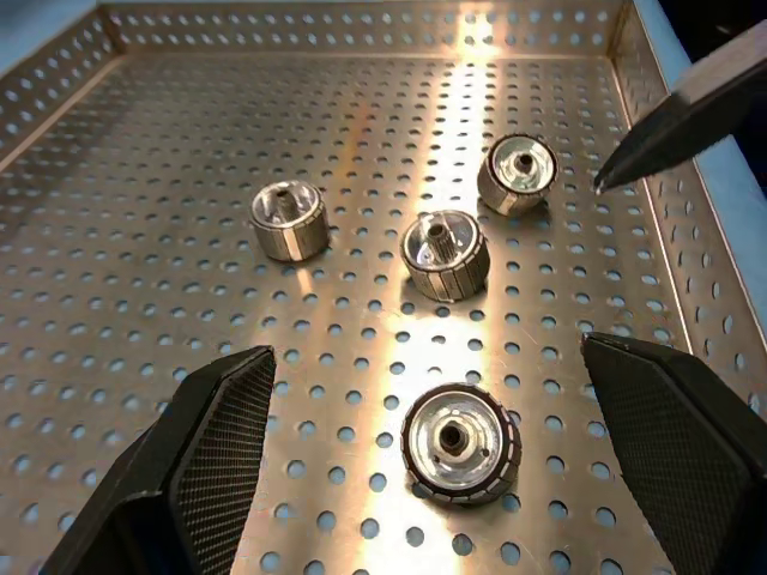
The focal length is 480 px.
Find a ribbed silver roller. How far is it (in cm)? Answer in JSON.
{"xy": [444, 248], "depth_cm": 21.4}
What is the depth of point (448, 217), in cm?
22.5
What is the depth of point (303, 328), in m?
0.228
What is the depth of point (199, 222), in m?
0.281
